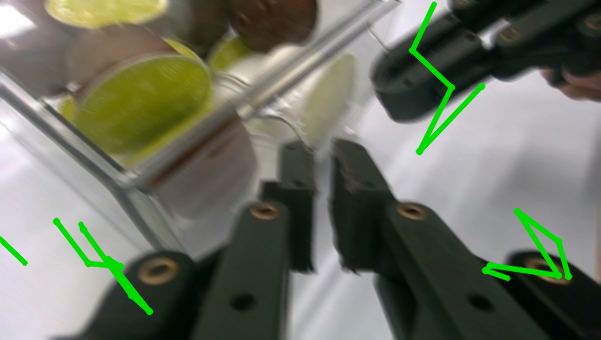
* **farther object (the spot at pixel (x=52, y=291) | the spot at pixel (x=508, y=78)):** spot at pixel (x=52, y=291)
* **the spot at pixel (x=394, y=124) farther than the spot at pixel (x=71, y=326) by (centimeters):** 10
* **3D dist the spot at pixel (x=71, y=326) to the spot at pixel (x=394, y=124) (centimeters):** 24
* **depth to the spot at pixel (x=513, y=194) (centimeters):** 21
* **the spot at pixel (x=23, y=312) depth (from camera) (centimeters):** 15
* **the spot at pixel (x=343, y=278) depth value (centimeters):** 17
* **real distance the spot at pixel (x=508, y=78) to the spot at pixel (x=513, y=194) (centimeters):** 12
